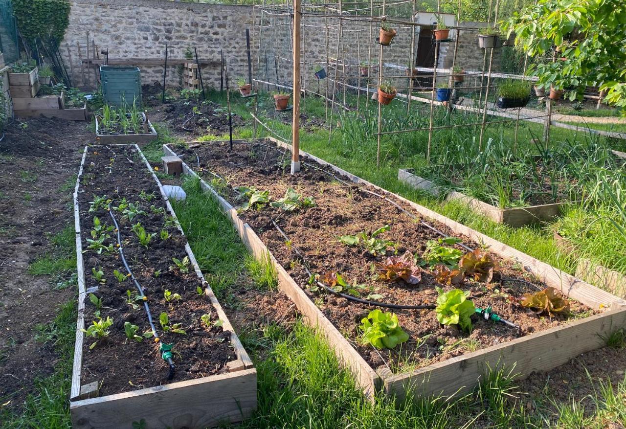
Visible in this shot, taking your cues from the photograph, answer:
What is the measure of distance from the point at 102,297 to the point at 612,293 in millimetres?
3395

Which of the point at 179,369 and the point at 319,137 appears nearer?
the point at 179,369

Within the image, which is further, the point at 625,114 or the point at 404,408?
the point at 625,114

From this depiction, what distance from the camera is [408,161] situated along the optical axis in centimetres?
654

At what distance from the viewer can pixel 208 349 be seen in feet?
8.45

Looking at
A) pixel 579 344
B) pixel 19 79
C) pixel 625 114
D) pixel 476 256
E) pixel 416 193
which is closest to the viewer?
pixel 579 344

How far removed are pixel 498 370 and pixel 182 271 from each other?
7.27ft

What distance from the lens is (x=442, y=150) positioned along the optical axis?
18.9 ft

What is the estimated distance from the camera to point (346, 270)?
3.41m

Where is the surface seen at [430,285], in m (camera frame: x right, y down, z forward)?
(0.82, 0.49, 3.25)

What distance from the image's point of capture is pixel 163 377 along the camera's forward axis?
2.34 meters

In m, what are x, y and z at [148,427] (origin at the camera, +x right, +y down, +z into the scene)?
(-0.76, 0.98, 2.16)

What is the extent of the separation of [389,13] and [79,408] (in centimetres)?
1712

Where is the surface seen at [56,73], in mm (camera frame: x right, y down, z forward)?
(-6094, -3364, 11125)

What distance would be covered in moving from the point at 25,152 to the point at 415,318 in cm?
640

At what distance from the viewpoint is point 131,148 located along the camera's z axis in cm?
713

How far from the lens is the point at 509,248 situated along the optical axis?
141 inches

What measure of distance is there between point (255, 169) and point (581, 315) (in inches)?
158

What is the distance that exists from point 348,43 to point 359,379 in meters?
13.4

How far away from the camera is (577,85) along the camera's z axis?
4.82 meters

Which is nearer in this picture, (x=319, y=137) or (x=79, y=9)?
(x=319, y=137)

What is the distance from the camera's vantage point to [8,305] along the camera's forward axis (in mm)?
3299

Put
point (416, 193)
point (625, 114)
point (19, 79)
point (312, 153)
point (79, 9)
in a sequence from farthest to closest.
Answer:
point (79, 9) → point (19, 79) → point (312, 153) → point (416, 193) → point (625, 114)
